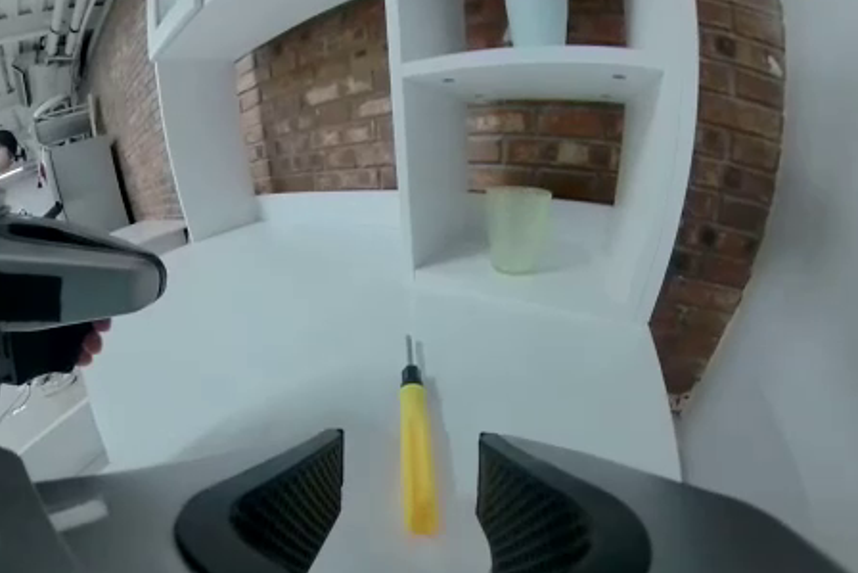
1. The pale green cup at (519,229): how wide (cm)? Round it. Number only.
7
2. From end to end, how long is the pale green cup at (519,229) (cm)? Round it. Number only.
11
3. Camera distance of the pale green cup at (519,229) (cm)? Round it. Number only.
32
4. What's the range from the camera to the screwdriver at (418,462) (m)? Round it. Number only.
0.15
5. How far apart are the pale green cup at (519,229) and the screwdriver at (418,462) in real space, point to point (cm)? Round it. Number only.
27
